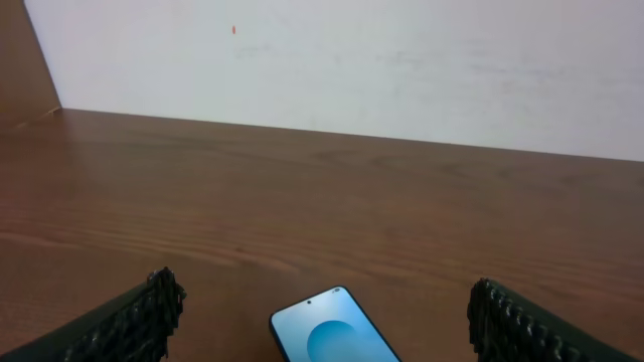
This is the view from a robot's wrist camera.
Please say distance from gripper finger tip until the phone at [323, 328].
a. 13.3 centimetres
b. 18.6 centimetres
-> b
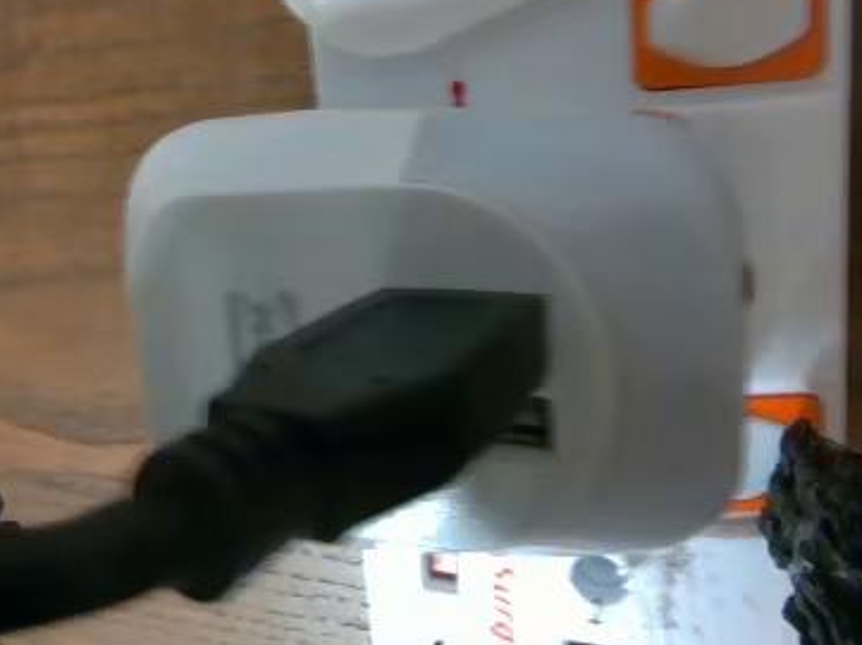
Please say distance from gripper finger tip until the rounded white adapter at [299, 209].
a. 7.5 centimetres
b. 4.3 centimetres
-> b
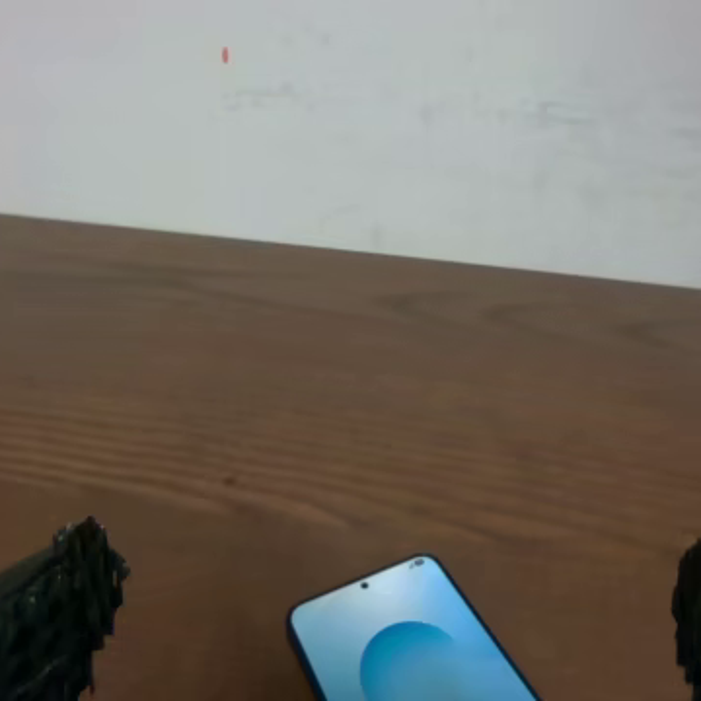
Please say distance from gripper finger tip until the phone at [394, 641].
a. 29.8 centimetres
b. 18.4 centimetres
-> b
